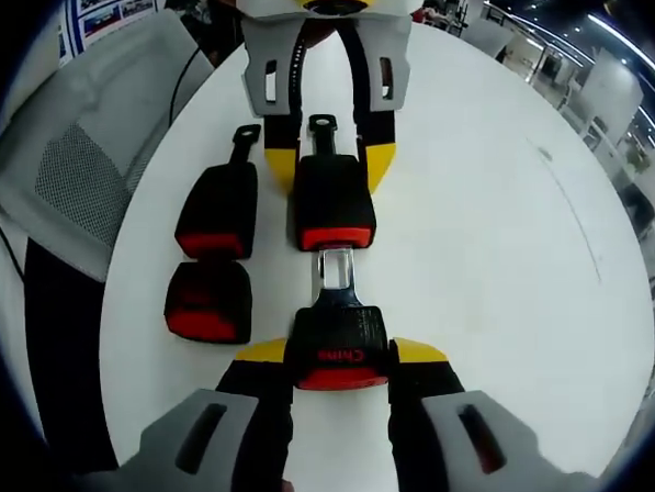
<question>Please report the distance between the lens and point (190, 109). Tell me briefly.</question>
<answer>Maybe 10.1 in.</answer>
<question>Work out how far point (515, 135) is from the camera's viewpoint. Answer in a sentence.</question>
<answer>It's about 10.8 in away.</answer>
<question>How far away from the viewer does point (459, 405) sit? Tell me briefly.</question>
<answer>2.0 in.</answer>
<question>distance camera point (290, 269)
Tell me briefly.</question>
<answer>6.0 in.</answer>
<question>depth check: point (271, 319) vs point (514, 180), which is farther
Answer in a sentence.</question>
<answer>Point (514, 180) is farther.</answer>
